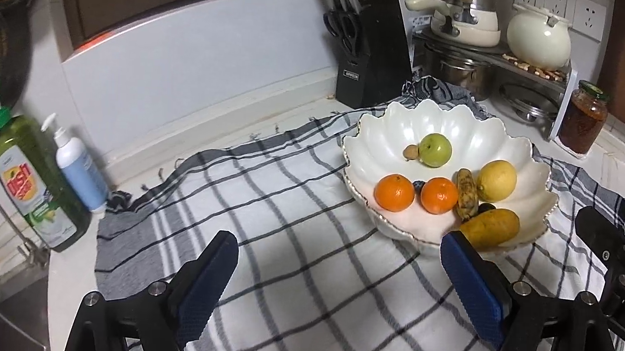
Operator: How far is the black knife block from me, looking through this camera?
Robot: 457 mm.
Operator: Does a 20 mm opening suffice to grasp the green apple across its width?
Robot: No.
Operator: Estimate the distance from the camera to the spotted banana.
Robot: 303 mm.
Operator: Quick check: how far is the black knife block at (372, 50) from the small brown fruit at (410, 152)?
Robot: 204 mm.
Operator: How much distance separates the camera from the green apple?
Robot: 356 mm.
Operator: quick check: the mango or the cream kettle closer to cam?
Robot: The mango.
